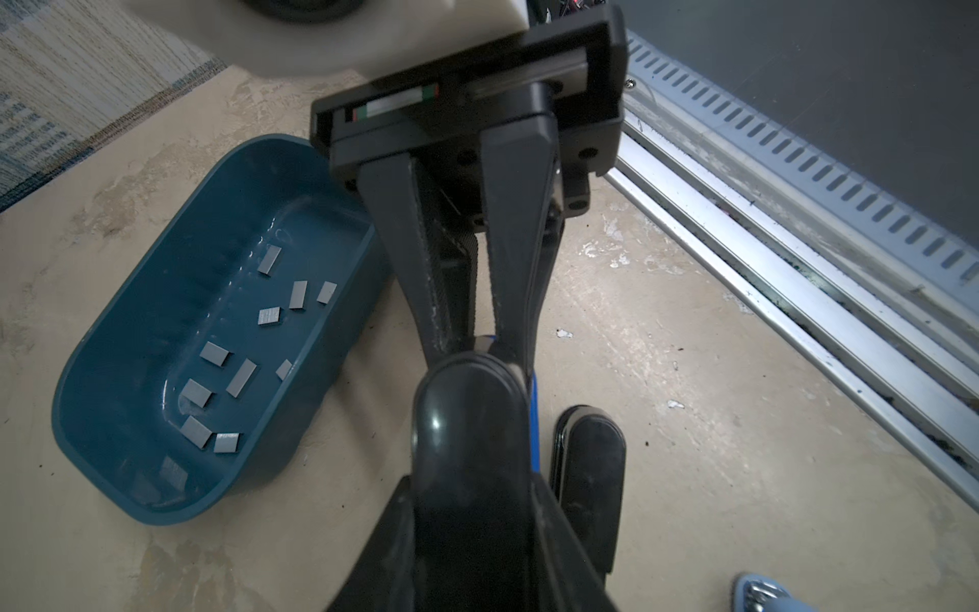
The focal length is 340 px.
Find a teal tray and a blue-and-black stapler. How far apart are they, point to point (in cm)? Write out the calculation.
Teal tray: pixel (158, 317), depth ≈ 27.1 cm
Blue-and-black stapler: pixel (465, 424), depth ≈ 7.6 cm
Difference in the image plane ≈ 24.5 cm
Depth difference = 27.1 − 7.6 = 19.5 cm
Straight-line distance = √(difference in the image plane² + depth difference²) = √(24.5² + 19.5²) = 31.3 cm
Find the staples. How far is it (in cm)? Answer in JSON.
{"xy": [241, 378], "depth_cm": 27.3}
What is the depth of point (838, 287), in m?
0.233
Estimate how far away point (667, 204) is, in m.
0.279
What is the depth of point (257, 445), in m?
0.194
